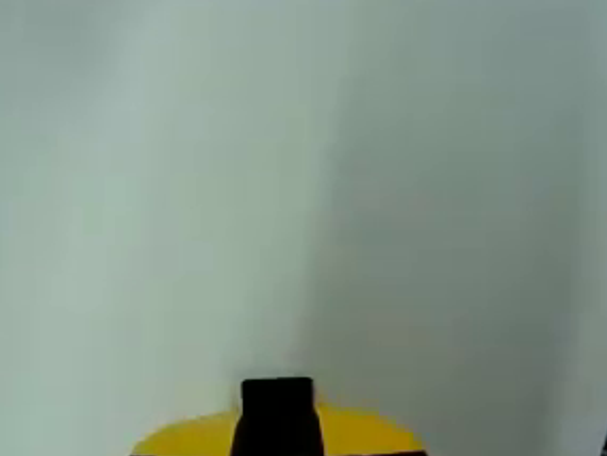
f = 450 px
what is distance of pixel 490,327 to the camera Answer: I'd say 14.1 cm.
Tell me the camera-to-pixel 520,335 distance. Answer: Looks like 14.3 cm.
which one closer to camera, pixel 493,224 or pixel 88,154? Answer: I'd say pixel 88,154.
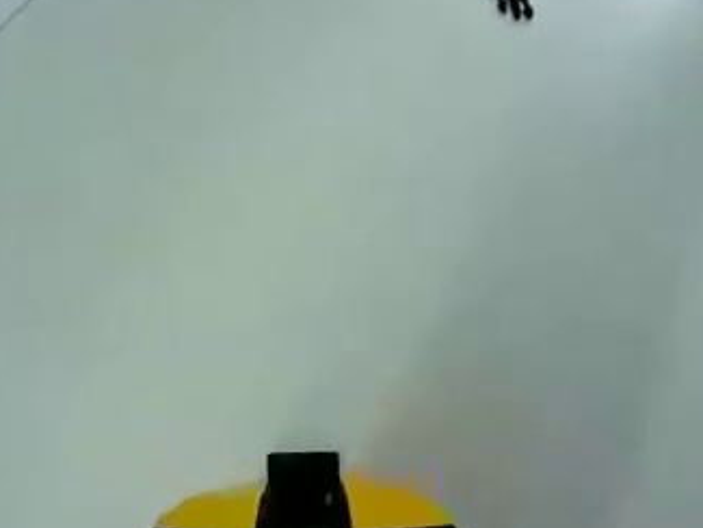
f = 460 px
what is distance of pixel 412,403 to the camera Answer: I'd say 13.2 cm.
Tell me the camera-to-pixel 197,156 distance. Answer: Looks like 15.1 cm.
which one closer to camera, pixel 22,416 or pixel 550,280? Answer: I'd say pixel 22,416.
